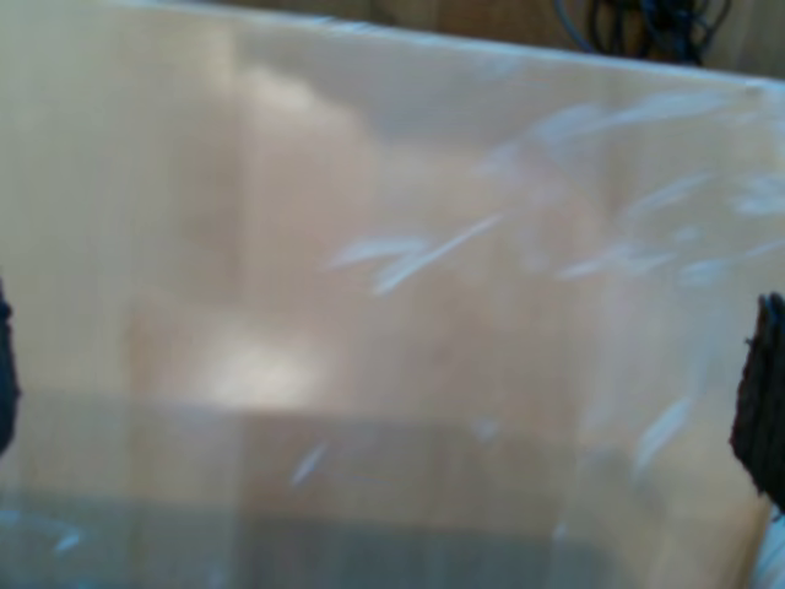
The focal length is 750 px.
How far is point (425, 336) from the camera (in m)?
0.289
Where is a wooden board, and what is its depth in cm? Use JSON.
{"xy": [385, 309], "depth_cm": 28.6}
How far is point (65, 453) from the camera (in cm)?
30.7
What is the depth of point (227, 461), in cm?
30.8
